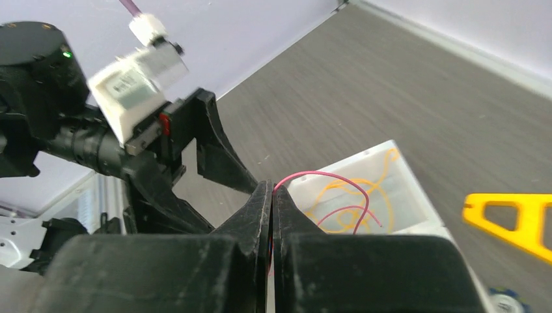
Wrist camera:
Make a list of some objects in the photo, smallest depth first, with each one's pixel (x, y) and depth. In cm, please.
yellow plastic handle: [527, 237], 30.2 cm
white box: [403, 207], 38.0 cm

